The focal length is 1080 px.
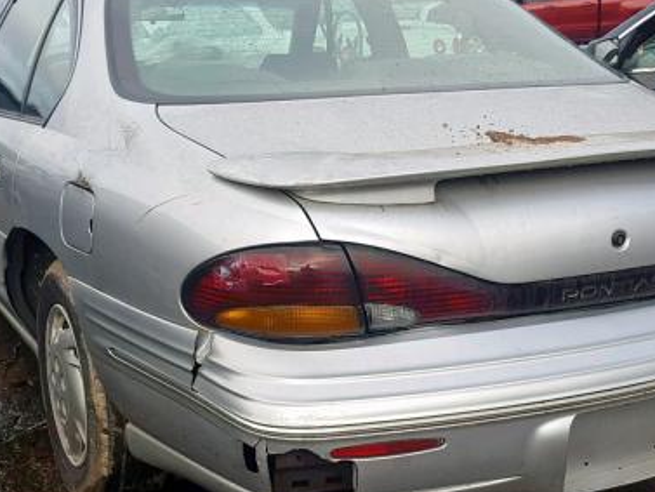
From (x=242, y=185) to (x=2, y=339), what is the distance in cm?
290

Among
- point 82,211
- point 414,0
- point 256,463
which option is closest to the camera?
point 256,463

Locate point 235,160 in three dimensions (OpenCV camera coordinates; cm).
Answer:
(-19, -18, 232)

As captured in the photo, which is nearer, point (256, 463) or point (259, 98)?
point (256, 463)

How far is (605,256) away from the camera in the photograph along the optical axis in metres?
2.34

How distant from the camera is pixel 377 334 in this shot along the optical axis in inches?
85.9

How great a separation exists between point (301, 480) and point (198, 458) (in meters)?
0.32

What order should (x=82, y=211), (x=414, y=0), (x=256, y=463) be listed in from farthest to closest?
1. (x=414, y=0)
2. (x=82, y=211)
3. (x=256, y=463)

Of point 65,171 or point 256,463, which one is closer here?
point 256,463

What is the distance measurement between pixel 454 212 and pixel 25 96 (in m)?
1.81

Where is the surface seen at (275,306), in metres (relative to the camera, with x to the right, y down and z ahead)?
(-0.10, 0.12, 2.16)

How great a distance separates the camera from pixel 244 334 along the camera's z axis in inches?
86.1

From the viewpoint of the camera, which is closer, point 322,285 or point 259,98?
point 322,285

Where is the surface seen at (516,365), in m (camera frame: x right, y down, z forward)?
(0.39, 0.24, 2.19)

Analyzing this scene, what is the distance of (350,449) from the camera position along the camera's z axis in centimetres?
208

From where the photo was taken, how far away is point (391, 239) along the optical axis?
7.15 ft

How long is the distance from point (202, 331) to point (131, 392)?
0.42 meters

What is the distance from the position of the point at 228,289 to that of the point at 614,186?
2.91ft

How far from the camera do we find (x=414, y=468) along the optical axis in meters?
2.13

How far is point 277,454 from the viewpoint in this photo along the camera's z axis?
2091 mm

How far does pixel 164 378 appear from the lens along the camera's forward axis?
2359 mm

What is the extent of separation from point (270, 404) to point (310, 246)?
322 mm

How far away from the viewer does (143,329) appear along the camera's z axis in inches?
95.0
